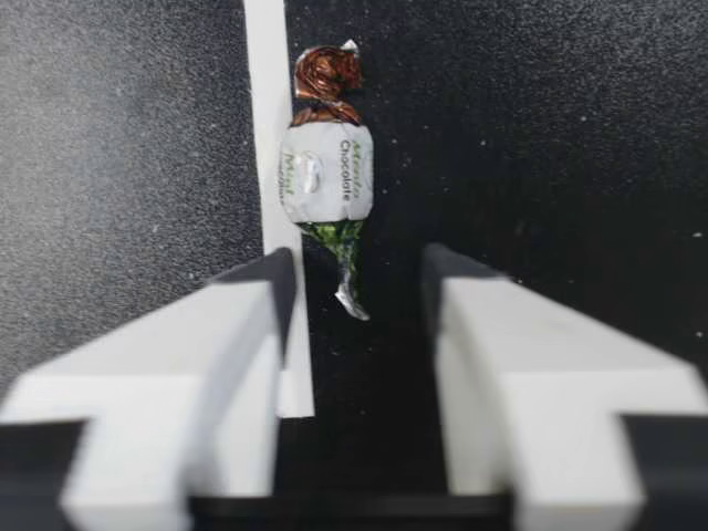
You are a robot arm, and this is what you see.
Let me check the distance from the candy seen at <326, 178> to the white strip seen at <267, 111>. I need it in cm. 3.0 cm
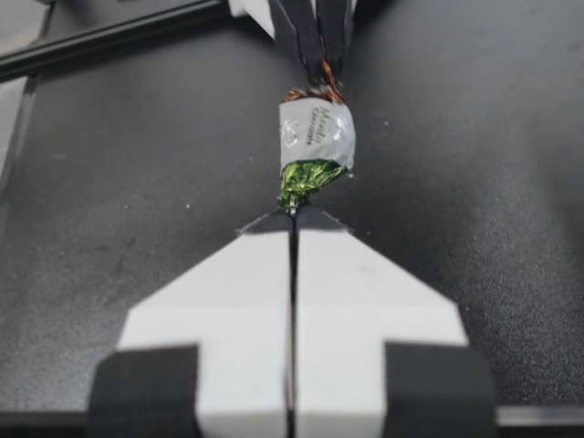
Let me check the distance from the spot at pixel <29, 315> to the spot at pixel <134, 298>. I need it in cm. 8.8 cm
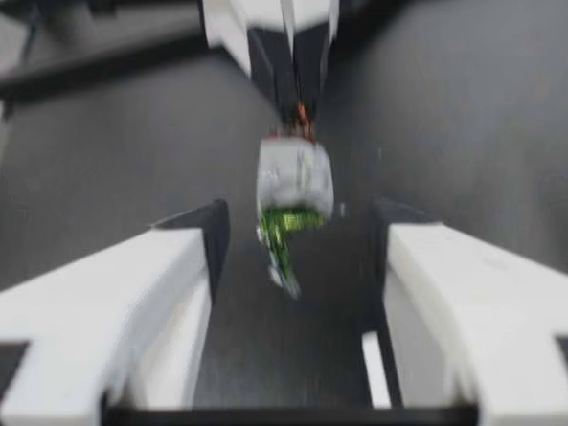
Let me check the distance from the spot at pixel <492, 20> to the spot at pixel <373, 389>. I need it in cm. 34.7 cm
